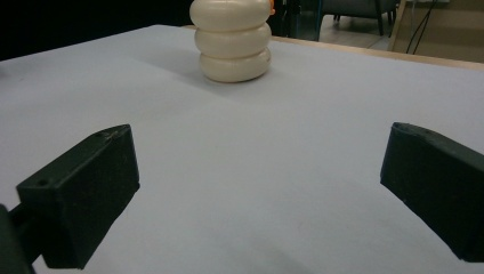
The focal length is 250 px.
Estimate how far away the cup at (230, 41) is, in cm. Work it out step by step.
Physical span: about 9.4 cm
Edge pixels: (195, 41), (268, 41)
Apparent span = 268 - 195 = 73 px
Depth = focal length * physical span / apparent span = 250 * 9.4 / 73 = 32.2 cm
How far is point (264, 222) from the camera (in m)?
0.157
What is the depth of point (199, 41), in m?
0.319
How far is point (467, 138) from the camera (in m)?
0.205
